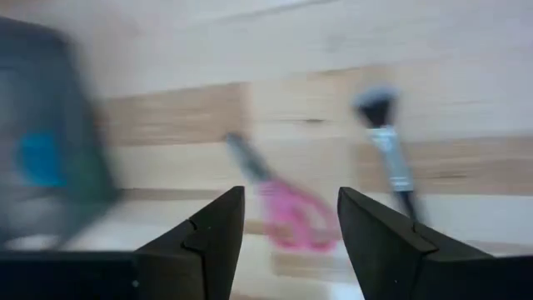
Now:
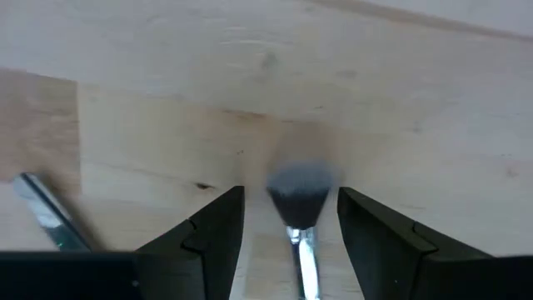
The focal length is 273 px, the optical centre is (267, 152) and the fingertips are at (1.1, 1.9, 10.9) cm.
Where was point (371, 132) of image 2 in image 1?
[413, 56]
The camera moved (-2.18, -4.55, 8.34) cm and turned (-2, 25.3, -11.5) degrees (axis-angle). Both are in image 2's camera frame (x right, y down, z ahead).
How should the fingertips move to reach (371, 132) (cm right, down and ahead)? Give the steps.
Same point in image 1: (413, 56)
Lens distortion: small
Corrected for the turn = (413, 56) rotated by (2, -25.3, 11.5) degrees = (296, 75)
Disparity in x = 296 - 371 = -75 px
Pixels from centre = 296 - 267 = 29 px
Depth = (focal length * move right - pixels from centre * move ahead) / disparity = (273 * (-2.18) - 29 * 8.34) / (-75) = (-595.14 - 241.86) / (-75) = -837 / (-75) = 11.2 cm
Right of the camera = (x - centre x) * depth / focal length = (371 - 267) * 11.2 / 273 = 4.3 cm
Down from the camera = (y - centre y) * depth / focal length = (132 - 152) * 11.2 / 273 = -0.8 cm
From the fingertips = (right, down, depth) - fingertips = (4.3, -0.8, 11.2) - (1.1, 1.9, 10.9) = (3.2, -2.7, 0.3) cm
Between the fingers? no
